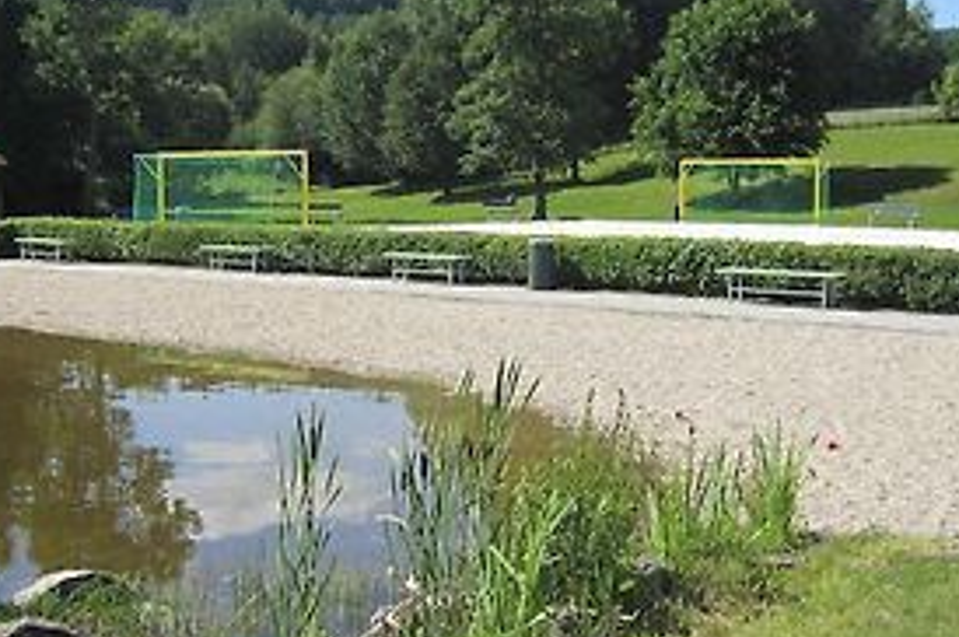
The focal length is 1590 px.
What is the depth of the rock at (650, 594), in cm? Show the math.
Edge pixels: (650, 560), (650, 630)
True size ≈ 32.8 cm
Size in the image = 630 − 560 = 70 px
Depth = focal length × true size / size in the image = 1590 × 32.8 / 70 = 745.0 cm
